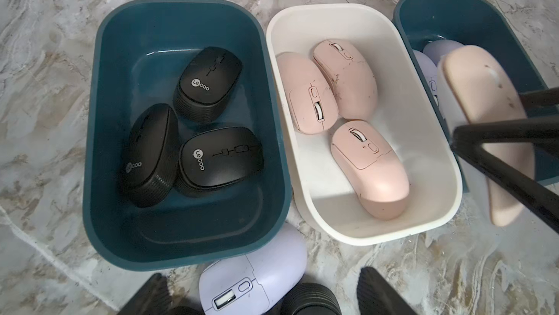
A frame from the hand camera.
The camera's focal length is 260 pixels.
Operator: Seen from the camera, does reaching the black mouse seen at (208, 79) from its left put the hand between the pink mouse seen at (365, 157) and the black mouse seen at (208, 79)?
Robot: No
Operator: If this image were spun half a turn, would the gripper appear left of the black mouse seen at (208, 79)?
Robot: Yes
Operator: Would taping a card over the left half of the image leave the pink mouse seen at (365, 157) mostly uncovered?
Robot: Yes
